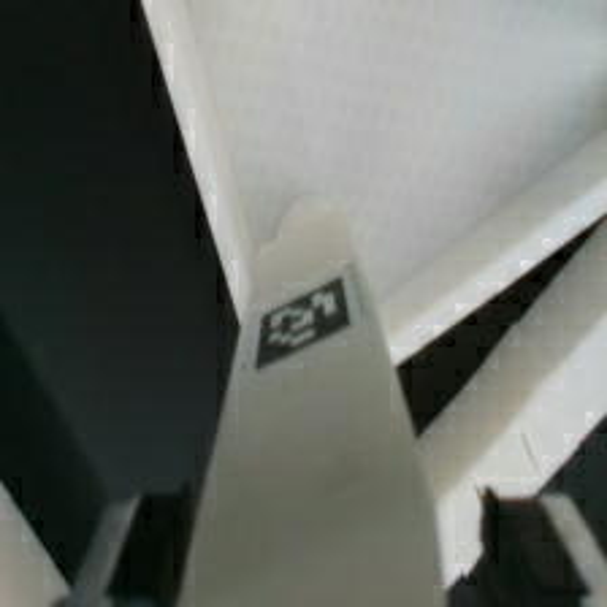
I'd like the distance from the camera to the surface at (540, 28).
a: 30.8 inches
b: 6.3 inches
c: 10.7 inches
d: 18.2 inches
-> b
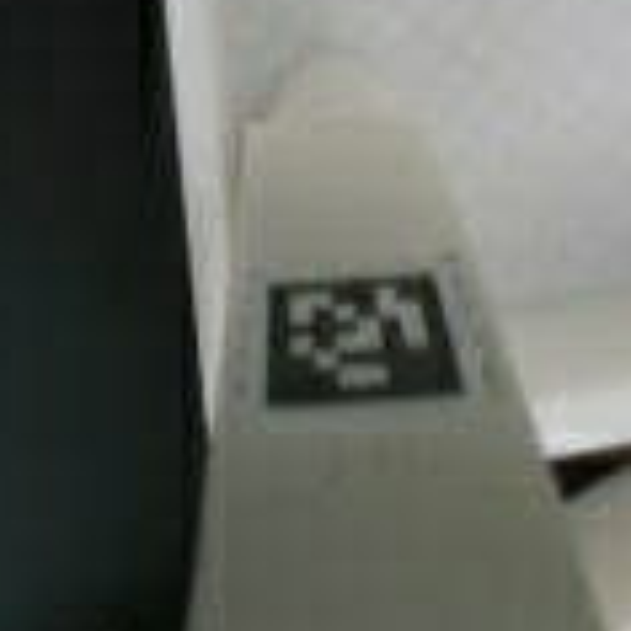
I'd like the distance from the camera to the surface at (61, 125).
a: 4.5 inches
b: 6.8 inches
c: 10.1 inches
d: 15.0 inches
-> b
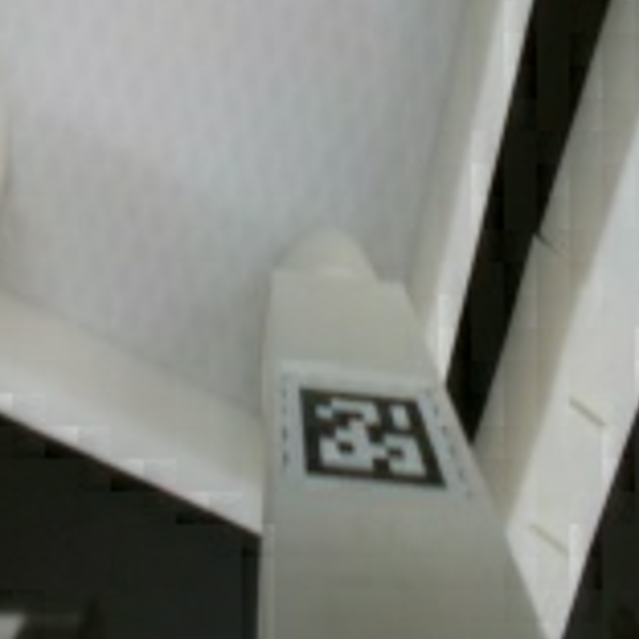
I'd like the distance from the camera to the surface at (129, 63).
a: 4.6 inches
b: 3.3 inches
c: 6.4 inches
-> c
